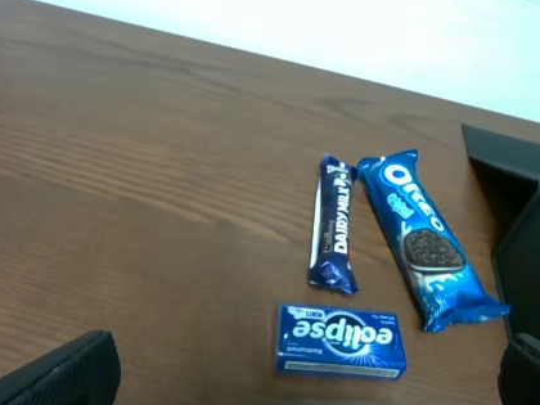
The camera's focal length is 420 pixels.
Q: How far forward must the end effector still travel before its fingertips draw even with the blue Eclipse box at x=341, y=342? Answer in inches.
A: ~5 inches
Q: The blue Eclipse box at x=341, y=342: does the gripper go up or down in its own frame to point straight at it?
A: down
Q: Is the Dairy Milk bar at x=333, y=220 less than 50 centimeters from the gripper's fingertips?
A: yes
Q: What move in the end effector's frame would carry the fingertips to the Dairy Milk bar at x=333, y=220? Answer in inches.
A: right: 1 inch / down: 3 inches / forward: 8 inches
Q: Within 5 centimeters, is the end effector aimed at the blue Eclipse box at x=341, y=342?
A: no
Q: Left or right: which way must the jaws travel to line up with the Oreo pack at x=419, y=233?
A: right
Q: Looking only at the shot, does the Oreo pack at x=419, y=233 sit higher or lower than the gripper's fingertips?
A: higher
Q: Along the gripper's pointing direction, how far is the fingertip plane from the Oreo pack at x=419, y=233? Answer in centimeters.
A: ~20 centimeters
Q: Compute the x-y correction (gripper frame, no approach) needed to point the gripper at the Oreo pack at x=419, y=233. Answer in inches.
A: right: 3 inches / down: 3 inches
